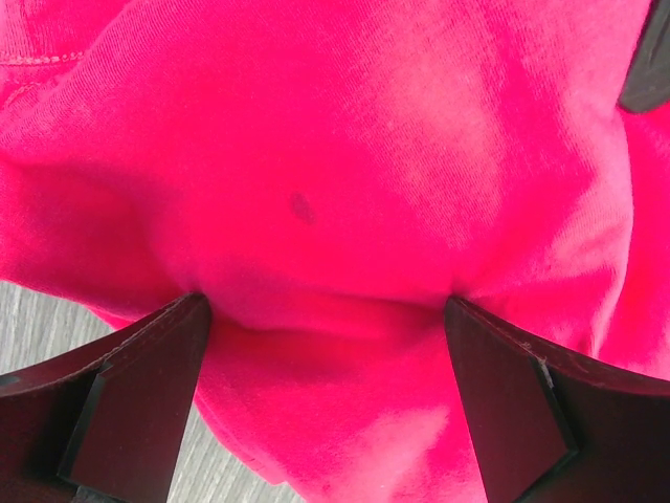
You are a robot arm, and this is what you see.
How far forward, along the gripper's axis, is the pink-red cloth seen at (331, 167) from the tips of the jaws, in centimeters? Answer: about 1.7 centimeters
